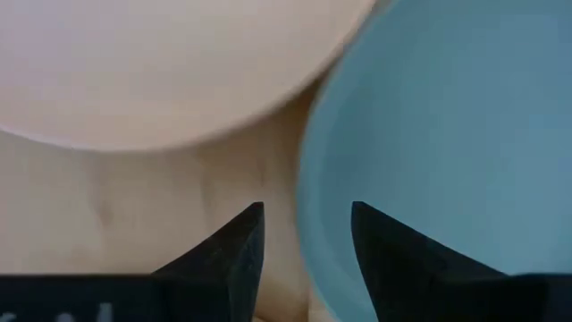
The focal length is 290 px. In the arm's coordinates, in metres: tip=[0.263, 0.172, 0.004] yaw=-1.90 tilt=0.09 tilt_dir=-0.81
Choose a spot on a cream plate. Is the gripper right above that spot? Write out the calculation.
Cream plate: at (161, 63)
Spot straight below the gripper: (309, 200)
Error right in the picture ≈ -0.054 m
Error up in the picture ≈ 0.052 m
Picture right, in the arm's axes = (cos(yaw), sin(yaw)) = (cos(-1.90), sin(-1.90)) = (-0.323, -0.946)
Picture up, in the arm's axes = (-sin(yaw), cos(yaw)) = (0.946, -0.323)
Move = error right · picture right + error up · picture up = -0.054 · (-0.323, -0.946) + 0.052 · (0.946, -0.323) = (0.067, 0.034) m
New position = tip + move = (0.263, 0.172) + (0.067, 0.034) = (0.330, 0.206) m
Distance to move = √(0.067² + 0.034²) = 0.075 m
Lined up (within 0.02 m)? 0.075 ≥ 0.02, so no
